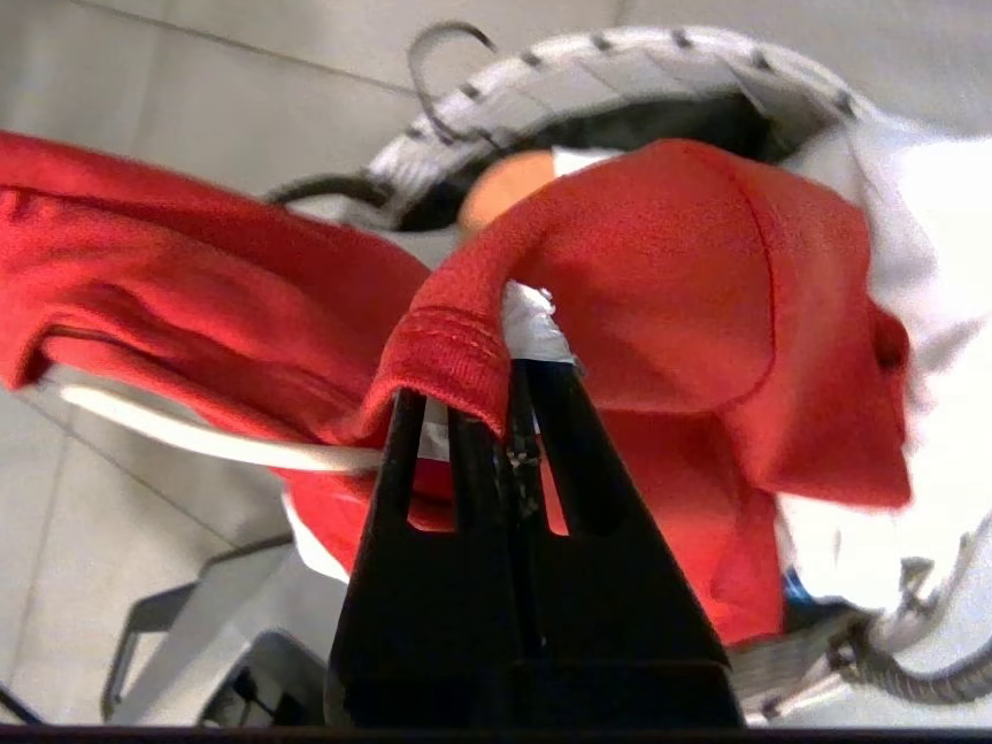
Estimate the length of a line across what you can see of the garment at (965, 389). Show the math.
Real span ≈ 15.6 cm
Edges: (963, 534), (970, 140)
Apparent span = √((970 − 963)² + (534 − 140)²) = 394 px
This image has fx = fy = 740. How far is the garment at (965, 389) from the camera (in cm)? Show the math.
Depth = focal length × real span / apparent span = 740 × 15.6 / 394 = 29.3 cm
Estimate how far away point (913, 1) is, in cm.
57.3
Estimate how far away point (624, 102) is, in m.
0.419
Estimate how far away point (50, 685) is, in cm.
116.2
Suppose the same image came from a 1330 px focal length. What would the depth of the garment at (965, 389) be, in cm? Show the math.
Depth = focal length × real span / apparent span = 1330 × 15.6 / 394 = 52.7 cm
